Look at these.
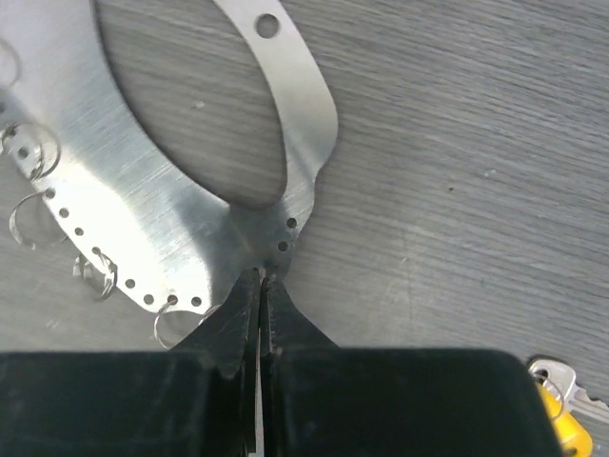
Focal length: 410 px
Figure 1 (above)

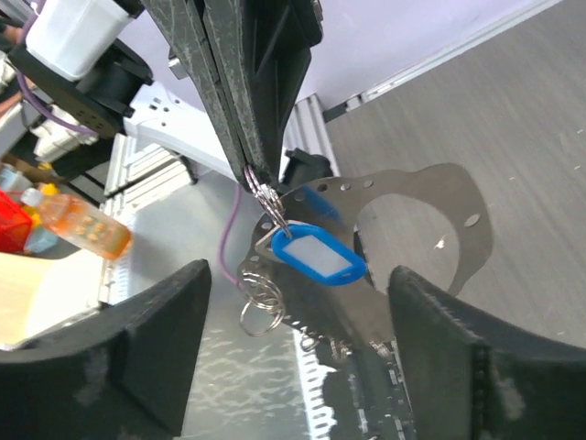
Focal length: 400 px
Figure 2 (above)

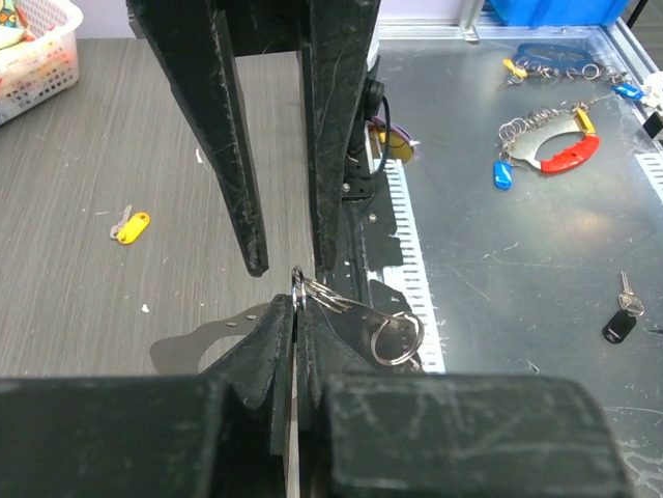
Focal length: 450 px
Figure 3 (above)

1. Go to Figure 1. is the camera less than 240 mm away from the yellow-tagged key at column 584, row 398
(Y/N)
Y
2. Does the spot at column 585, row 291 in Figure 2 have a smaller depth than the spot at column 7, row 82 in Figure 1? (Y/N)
N
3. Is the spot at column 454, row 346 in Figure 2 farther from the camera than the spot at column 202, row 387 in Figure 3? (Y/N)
Y
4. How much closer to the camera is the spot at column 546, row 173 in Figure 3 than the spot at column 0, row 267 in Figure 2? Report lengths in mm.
929
